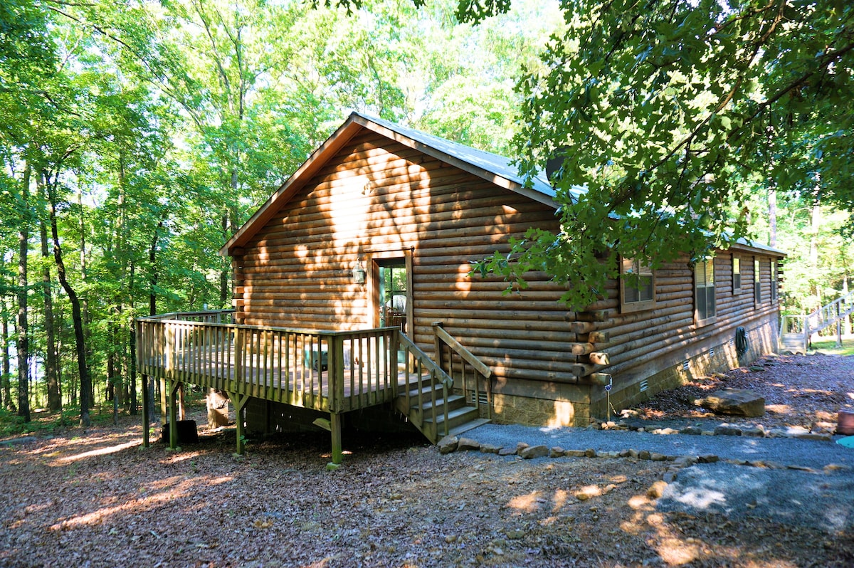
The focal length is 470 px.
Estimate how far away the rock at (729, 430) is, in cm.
669.5
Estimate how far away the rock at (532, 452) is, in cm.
607.8
